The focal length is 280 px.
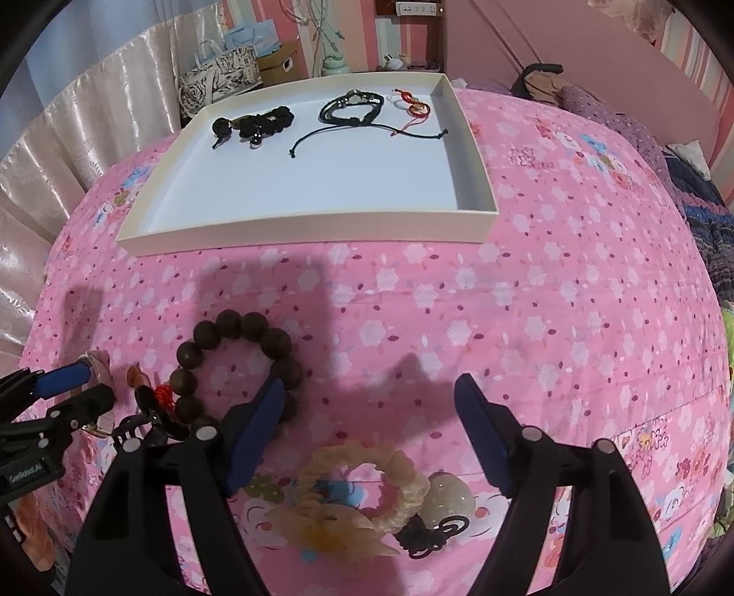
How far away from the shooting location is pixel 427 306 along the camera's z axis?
0.173 meters

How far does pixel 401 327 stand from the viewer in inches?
6.65

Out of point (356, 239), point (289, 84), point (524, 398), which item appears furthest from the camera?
point (289, 84)

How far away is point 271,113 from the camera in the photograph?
0.899 feet

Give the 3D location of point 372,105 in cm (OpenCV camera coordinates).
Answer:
(0.6, -22.9, 27.3)

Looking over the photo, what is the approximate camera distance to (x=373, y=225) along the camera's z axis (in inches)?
6.99

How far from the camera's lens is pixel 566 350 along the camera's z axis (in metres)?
0.149

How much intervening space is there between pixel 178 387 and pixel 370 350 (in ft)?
0.426

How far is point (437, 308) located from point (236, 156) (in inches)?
10.39

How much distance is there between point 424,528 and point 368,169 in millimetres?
262

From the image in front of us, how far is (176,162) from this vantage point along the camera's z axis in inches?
10.15

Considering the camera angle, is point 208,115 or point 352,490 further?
point 208,115

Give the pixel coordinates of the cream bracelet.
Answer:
[362, 486]

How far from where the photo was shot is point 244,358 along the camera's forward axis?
168 millimetres

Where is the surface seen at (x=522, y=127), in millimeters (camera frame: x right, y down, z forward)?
(170, -191, 232)

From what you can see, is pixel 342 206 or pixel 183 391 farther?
pixel 342 206

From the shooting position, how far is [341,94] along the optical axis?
0.932ft

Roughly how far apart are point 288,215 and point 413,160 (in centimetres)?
12.8
